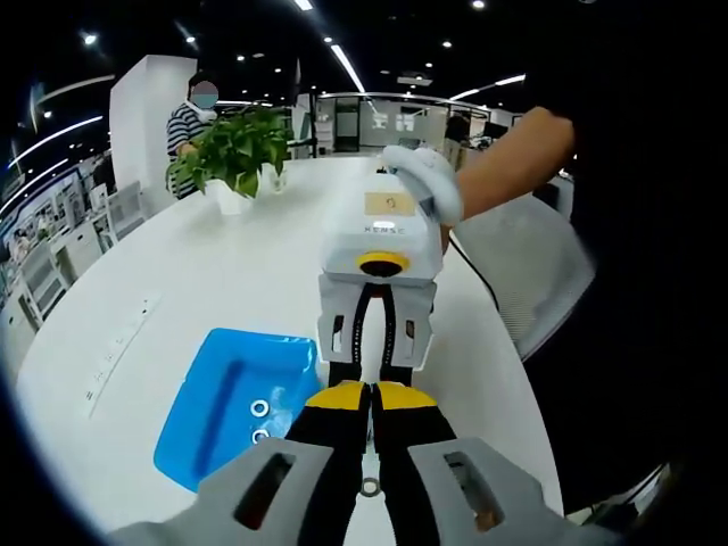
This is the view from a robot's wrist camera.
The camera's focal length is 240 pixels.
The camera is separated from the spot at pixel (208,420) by 0.17 m.
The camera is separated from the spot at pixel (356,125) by 5.23 m.
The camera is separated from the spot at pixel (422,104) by 4.73 m.
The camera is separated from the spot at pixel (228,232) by 0.54 m.
